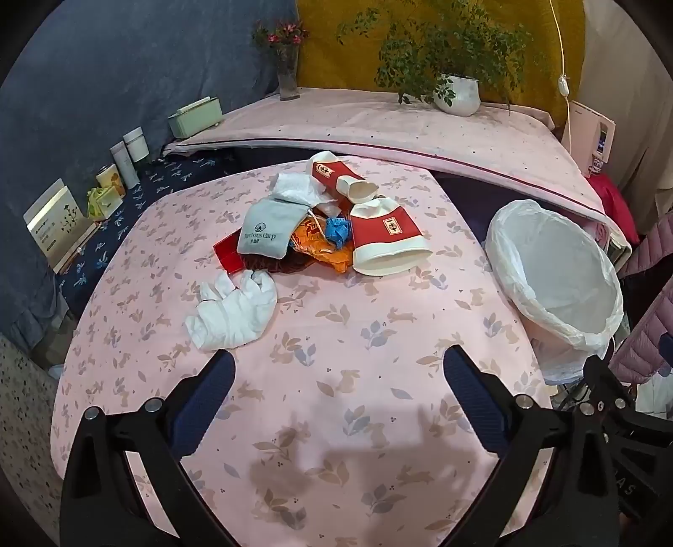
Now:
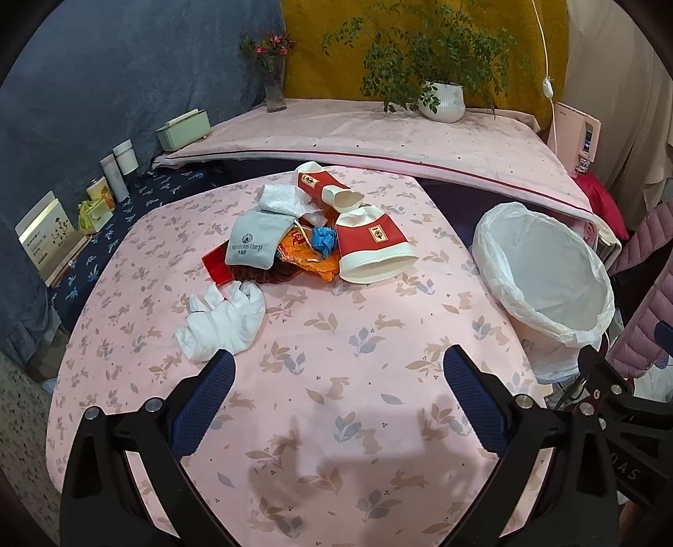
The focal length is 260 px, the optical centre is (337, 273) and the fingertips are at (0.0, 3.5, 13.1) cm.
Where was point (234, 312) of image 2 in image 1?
[245, 302]
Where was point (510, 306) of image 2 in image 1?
[522, 305]
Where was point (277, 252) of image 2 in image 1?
[290, 241]
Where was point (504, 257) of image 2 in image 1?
[517, 255]
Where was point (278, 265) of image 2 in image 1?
[291, 255]
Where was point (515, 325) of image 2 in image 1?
[526, 324]
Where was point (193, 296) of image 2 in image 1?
[203, 284]
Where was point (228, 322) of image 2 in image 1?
[239, 311]
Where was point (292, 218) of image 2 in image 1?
[305, 207]
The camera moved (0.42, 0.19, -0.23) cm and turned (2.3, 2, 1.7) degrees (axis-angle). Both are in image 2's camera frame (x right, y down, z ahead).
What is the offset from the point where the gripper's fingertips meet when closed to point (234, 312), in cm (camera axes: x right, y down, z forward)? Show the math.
Match in image 1: (245, 302)
Lens distortion: small
With the camera's turn undone = (245, 302) rotated by (-2.3, -2, -1.7) degrees = (235, 316)
Shift in y = 316 - 312 = 4 px, too small to triangulate
Estimated depth ~ 26.6 cm
Right of the camera ~ -11.3 cm
Down from the camera ~ 4.3 cm
Offset = (right, down, depth) - fingertips = (-11.3, 4.3, 26.6) - (0.0, 3.5, 13.1) = (-11.3, 0.8, 13.5) cm
Between the fingers? no
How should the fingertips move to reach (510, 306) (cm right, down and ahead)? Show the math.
Match in image 1: (522, 305)
Lens distortion: too large to triangulate
Estimated depth ~ 23.0 cm
Right of the camera ~ 18.5 cm
Down from the camera ~ 3.6 cm
Offset = (right, down, depth) - fingertips = (18.5, 3.6, 23.0) - (0.0, 3.5, 13.1) = (18.5, 0.1, 9.9) cm
Between the fingers? no
